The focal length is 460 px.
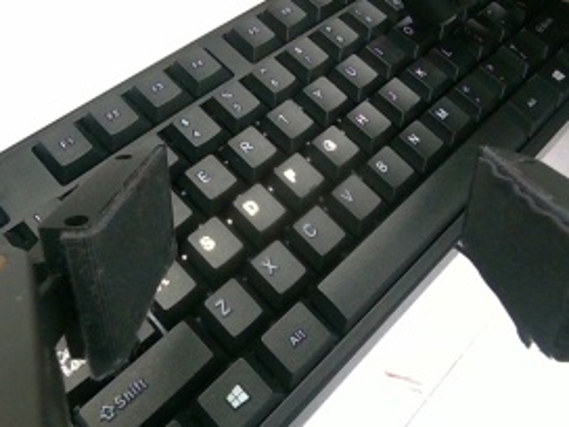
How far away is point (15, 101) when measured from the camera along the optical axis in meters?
0.18

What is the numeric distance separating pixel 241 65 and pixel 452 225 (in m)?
0.10

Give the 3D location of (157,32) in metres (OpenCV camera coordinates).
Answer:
(-0.058, -0.083, 0.209)

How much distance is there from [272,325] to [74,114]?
102 mm

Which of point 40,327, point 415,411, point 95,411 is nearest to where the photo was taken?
point 40,327

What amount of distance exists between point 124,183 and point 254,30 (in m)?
0.12

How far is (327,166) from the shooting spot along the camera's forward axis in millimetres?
163

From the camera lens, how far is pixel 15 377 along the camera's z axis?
5.4 cm

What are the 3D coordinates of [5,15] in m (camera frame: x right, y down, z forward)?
(-0.125, -0.089, 0.204)

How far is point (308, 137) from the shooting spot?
16.8cm

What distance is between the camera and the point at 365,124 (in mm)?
171

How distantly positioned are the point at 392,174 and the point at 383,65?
52 millimetres

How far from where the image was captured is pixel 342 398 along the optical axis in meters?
0.14

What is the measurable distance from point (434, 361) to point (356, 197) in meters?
0.06

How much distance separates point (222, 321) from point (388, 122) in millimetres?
96

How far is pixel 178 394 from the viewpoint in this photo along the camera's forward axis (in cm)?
12.5

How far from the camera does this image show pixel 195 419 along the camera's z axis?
0.12 m

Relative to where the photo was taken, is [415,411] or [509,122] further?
[509,122]

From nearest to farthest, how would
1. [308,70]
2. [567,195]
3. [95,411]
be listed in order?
[567,195] → [95,411] → [308,70]

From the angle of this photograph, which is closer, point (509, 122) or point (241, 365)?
point (241, 365)

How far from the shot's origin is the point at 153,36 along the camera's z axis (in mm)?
208

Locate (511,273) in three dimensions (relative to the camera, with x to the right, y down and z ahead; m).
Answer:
(0.046, 0.012, 0.091)
